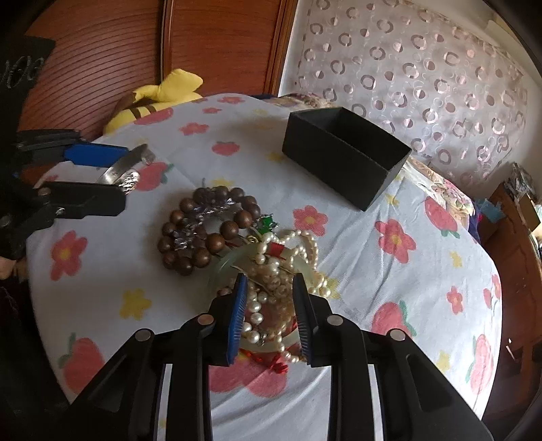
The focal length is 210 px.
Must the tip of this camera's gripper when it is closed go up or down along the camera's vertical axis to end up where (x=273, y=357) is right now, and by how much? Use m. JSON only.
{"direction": "down", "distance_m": 0.042}

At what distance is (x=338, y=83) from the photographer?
1.564 meters

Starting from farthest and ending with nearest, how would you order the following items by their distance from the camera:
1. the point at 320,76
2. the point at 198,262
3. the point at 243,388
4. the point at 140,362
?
the point at 320,76, the point at 198,262, the point at 243,388, the point at 140,362

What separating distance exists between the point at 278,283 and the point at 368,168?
0.134 metres

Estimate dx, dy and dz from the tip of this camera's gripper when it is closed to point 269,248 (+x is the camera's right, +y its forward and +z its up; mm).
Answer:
(-2, 3, 24)

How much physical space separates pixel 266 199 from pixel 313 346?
5.83 inches

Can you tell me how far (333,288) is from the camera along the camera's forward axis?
0.489ft

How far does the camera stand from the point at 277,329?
4.51 inches

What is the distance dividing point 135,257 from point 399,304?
0.725 ft

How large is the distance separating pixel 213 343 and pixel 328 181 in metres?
0.198

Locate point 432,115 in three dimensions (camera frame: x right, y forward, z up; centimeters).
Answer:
(140.2, 118.3, 97.2)

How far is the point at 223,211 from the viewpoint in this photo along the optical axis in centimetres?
16.3

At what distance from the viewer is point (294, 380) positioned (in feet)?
0.344

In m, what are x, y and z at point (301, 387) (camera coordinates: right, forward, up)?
(0.020, 0.102, -0.099)

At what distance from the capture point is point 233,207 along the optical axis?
0.166m

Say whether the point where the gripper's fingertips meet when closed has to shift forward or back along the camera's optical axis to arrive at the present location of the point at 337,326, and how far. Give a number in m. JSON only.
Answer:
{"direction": "back", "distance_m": 0.058}

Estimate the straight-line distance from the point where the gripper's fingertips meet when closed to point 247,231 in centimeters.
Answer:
4.4

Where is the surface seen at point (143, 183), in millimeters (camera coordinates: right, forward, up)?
(-134, 187, 48)

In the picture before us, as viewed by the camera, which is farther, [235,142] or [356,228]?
[235,142]

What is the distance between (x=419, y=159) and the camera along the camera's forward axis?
151.0 cm

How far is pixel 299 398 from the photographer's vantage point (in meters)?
0.097

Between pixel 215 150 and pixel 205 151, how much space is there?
0.013m

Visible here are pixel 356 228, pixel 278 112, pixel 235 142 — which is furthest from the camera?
pixel 278 112

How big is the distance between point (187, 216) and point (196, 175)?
0.069 meters

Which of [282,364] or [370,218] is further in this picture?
[370,218]

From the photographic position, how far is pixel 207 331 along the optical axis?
7.0 cm

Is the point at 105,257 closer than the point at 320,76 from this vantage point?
Yes
